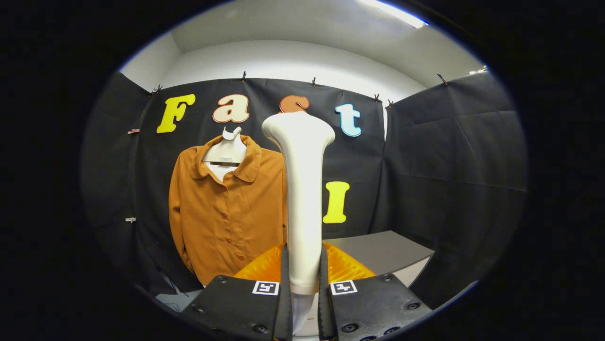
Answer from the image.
what is distance of the white garment steamer located at (x=302, y=189) to the camera
(in centimeters) Just the number. 12.1
Distance between the white garment steamer located at (x=302, y=189) and the orange button-up shirt located at (x=227, y=213) please
(in centimeters) Just the number. 40.3
I'd like to know the distance between the spot at (x=241, y=186) and the grey table located at (x=383, y=251). (in centimeters) Just the number. 56.6
Measured from the camera, is the spot at (x=291, y=127) farther than the orange button-up shirt located at (x=227, y=213)? no
How far away from the viewer does the spot at (x=307, y=175) sit in centimeters? Just the number. 12.3
Find the depth of the grey table located at (x=383, y=251). (in centimeters) Just the number. 47.0
